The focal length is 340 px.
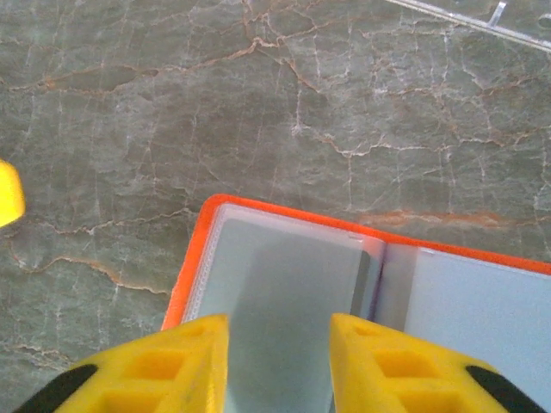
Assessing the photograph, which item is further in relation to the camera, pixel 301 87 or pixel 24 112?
pixel 24 112

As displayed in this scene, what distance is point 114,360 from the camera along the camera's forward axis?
0.216 feet

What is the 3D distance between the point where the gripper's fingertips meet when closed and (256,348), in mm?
32

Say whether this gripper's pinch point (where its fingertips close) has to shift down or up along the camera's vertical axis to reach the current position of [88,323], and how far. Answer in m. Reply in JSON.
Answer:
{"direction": "down", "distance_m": 0.018}

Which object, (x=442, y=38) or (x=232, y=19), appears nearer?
(x=442, y=38)

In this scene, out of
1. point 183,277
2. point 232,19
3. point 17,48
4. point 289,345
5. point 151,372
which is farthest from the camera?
point 17,48

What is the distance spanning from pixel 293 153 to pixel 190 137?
51 mm

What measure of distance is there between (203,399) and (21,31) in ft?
0.82

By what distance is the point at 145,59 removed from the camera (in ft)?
0.59

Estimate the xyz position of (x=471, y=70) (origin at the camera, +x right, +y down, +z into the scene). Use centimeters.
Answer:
(8.1, -5.6, 14.0)

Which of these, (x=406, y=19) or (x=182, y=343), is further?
(x=406, y=19)

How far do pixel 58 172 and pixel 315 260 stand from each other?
14.3 centimetres

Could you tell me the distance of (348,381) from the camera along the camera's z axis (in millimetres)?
73

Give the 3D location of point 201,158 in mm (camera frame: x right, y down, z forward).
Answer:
(-36, -21, 157)

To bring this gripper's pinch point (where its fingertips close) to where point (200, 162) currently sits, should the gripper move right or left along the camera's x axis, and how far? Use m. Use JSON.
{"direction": "left", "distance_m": 0.037}

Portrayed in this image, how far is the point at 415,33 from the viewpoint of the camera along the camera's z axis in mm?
150

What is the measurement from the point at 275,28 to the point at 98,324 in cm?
16.2

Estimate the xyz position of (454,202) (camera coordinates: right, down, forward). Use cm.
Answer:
(6.7, 0.0, 12.8)

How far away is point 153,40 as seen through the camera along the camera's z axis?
18.3 cm

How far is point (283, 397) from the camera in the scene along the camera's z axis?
0.12 meters

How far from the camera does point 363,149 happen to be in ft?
0.46

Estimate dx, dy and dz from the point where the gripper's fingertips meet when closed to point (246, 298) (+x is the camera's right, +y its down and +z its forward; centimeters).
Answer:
(-1.2, 0.0, 3.1)

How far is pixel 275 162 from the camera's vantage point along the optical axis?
149mm

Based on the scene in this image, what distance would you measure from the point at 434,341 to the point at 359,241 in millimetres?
39

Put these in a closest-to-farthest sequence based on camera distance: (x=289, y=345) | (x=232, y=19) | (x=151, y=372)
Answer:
(x=151, y=372), (x=289, y=345), (x=232, y=19)

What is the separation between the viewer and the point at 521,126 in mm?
130

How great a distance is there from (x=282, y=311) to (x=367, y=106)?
0.305 ft
